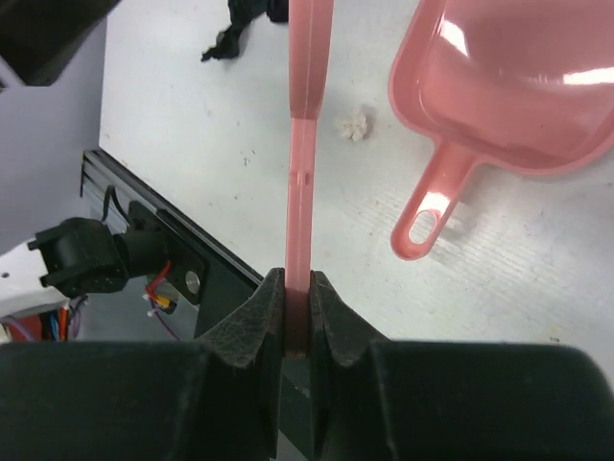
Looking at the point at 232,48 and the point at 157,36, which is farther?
the point at 157,36

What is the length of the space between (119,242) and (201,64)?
240 millimetres

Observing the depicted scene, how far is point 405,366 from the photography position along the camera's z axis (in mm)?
32

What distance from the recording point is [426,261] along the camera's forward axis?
0.956 feet

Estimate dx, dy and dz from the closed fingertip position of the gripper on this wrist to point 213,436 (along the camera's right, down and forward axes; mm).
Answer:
(-7, 3, -110)

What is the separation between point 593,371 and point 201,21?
0.49m

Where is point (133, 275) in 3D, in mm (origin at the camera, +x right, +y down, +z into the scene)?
(-222, 60, 487)

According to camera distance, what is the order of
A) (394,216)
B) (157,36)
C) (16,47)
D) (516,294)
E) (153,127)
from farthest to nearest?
1. (153,127)
2. (157,36)
3. (394,216)
4. (516,294)
5. (16,47)

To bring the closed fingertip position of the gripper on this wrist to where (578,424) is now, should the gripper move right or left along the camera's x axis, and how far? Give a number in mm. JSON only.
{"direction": "right", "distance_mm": 25}

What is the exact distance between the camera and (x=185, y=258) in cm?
49.7

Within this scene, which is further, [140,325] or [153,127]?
[140,325]

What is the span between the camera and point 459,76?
10.17 inches

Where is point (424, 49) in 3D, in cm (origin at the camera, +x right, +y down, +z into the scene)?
(8.5, -12.8, 26.7)

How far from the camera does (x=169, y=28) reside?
1.541 feet

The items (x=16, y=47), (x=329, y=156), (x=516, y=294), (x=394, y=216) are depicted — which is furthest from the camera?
(x=329, y=156)

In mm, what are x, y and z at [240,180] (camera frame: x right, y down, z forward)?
(-72, -54, 420)

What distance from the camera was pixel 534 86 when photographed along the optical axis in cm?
23.1

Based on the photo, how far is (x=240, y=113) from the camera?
40.7 centimetres

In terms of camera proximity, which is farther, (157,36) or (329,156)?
(157,36)

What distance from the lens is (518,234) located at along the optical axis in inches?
9.74

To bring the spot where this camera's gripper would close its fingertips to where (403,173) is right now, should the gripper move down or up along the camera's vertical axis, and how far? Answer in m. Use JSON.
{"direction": "up", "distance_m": 0.062}

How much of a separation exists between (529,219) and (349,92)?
0.17 meters

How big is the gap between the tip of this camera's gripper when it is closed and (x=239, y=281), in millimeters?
305

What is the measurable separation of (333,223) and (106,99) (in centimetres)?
48.6

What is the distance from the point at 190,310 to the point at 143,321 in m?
0.14

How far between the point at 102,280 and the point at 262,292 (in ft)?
1.29

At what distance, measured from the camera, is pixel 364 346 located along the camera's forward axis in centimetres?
7.4
